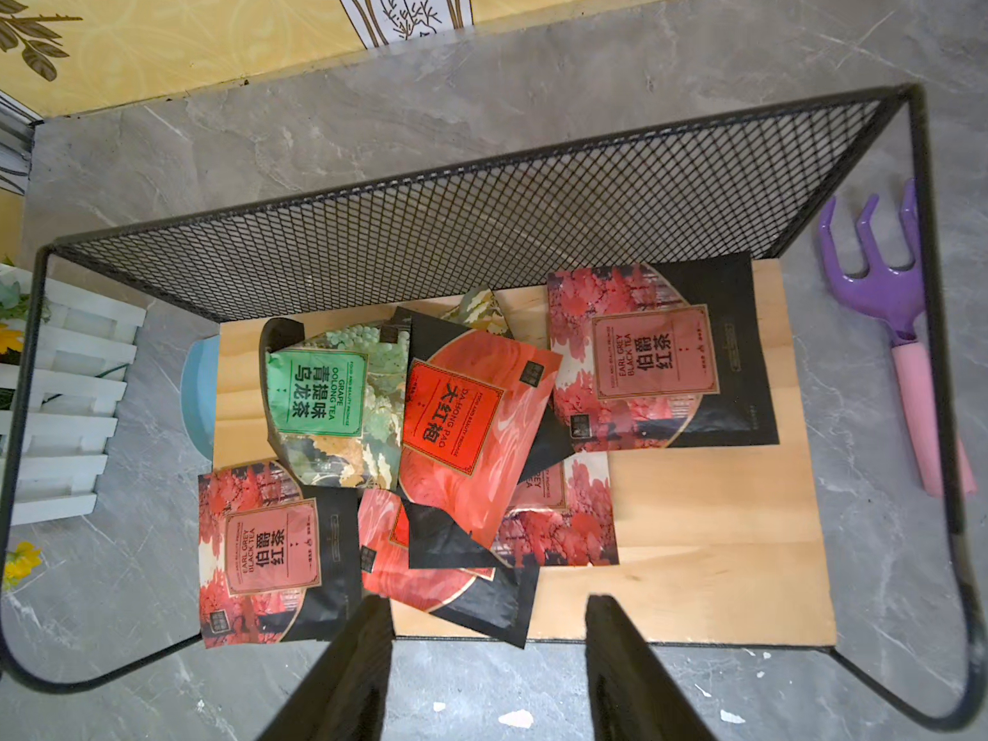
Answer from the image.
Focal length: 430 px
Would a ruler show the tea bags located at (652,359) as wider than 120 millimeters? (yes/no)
no

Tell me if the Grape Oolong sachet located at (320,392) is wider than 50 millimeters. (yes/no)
yes

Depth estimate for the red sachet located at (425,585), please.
198 millimeters

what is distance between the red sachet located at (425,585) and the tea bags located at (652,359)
141 millimeters

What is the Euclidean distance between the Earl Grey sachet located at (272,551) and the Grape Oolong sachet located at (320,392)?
79 millimeters

